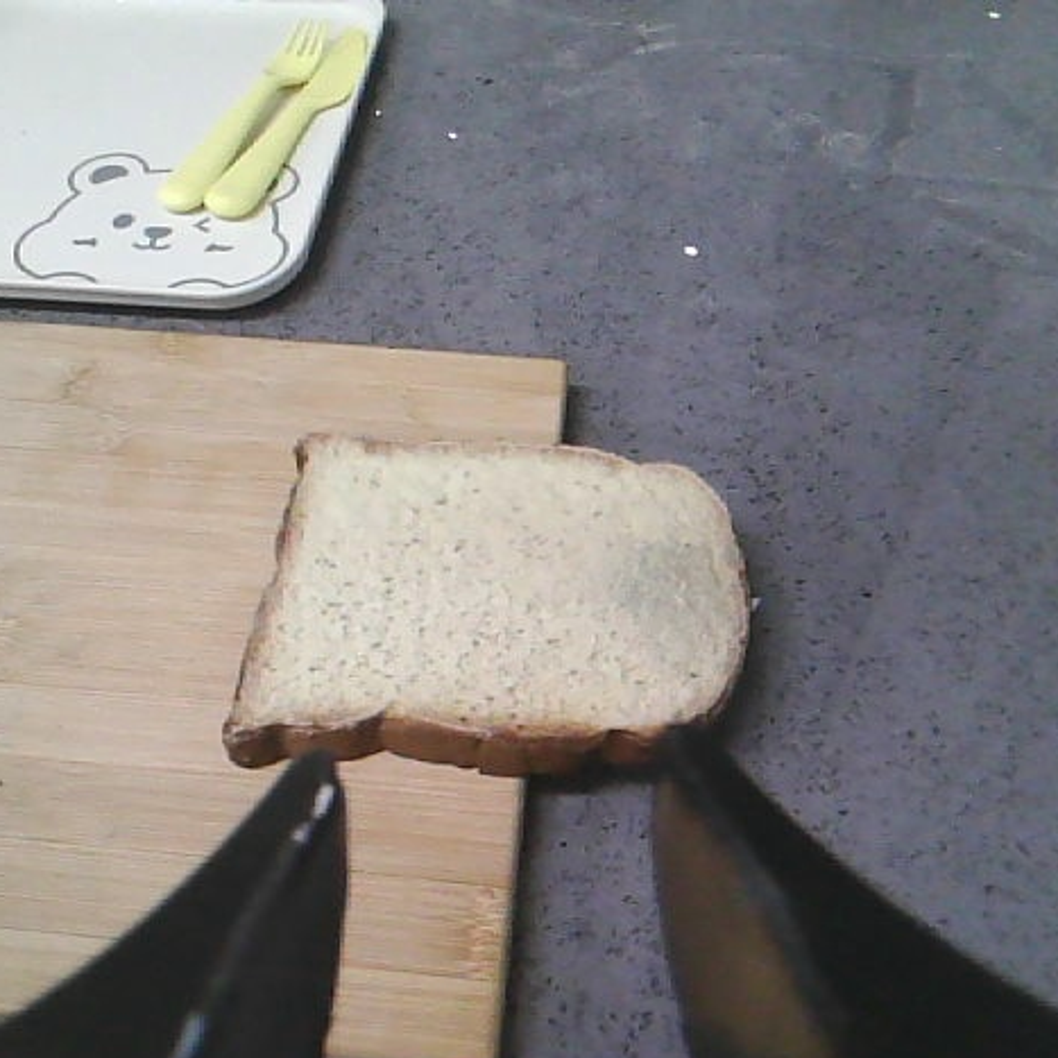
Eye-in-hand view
Please tell me the depth of the bread as seen from the camera.
A: 0.312 m
B: 0.146 m
A: 0.312 m
Before I do anything, I need to know how wide the bread is.
A: 0.056 m
B: 0.088 m
C: 0.137 m
D: 0.036 m
C: 0.137 m
Estimate the distance between the camera and the cutting board @ column 23, row 515.
A: 0.233 m
B: 0.360 m
B: 0.360 m
